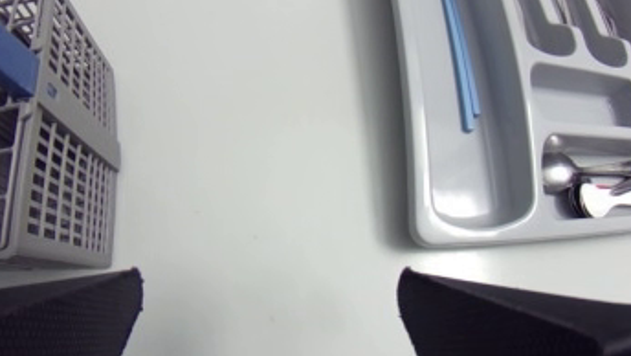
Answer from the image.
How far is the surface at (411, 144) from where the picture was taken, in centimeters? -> 24.0 cm
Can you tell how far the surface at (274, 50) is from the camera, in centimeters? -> 28.7 cm
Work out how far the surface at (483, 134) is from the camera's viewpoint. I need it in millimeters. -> 283 mm
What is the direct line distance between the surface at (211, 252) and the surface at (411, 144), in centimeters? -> 13.6 cm
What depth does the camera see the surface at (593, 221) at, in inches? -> 9.6 in
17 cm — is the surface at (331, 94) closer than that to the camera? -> no
